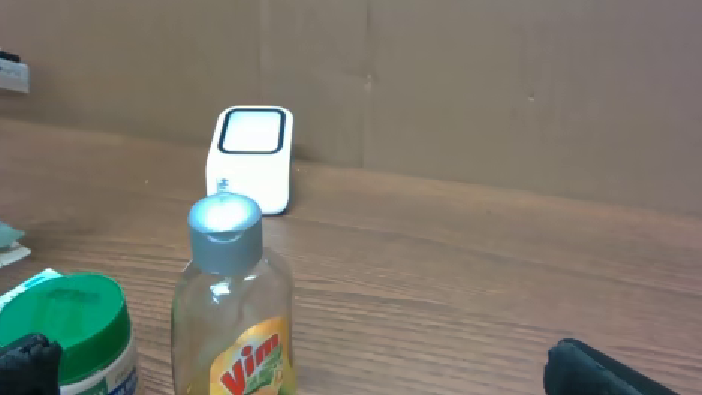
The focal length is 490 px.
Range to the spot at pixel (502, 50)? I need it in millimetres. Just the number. 551
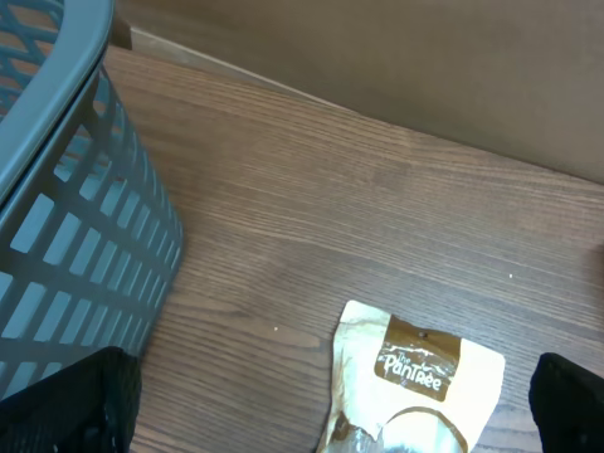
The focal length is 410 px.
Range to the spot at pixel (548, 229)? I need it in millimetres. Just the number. 413
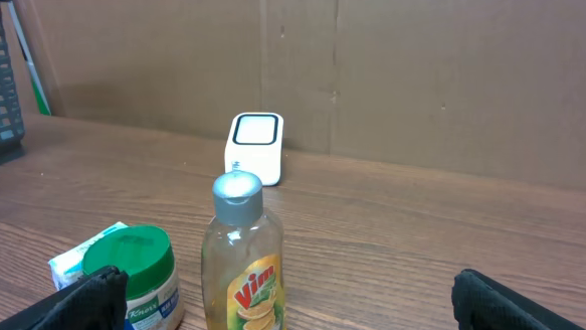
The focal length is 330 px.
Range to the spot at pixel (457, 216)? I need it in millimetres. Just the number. 456
